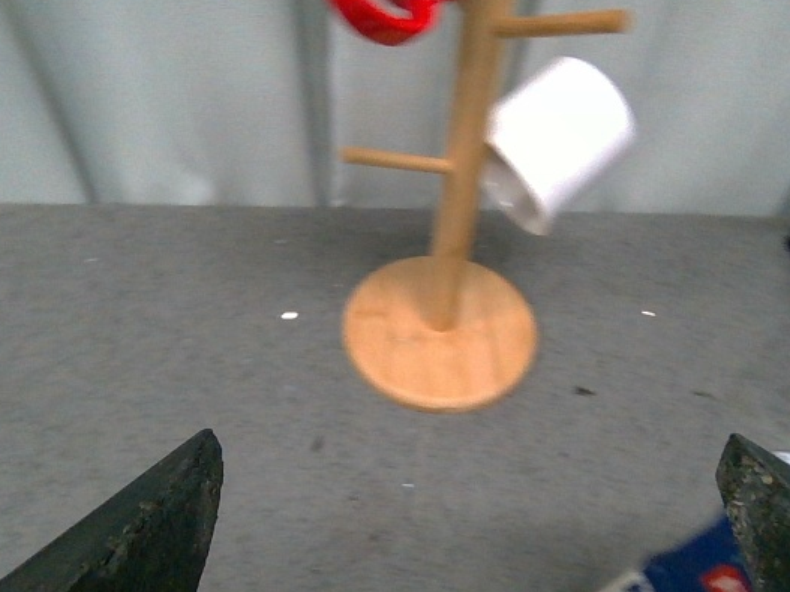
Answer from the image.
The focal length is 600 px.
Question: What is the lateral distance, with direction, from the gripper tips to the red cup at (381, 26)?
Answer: The off-center distance of the red cup at (381, 26) from the gripper centerline is 0.018 metres to the left.

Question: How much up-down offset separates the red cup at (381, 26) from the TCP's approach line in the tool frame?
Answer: The vertical component of the red cup at (381, 26)'s offset from the gripper axis, in the wrist image, is 0.061 metres up.

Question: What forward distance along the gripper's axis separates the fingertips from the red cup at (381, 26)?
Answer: To be level with the red cup at (381, 26), the gripper must still advance 0.131 metres.

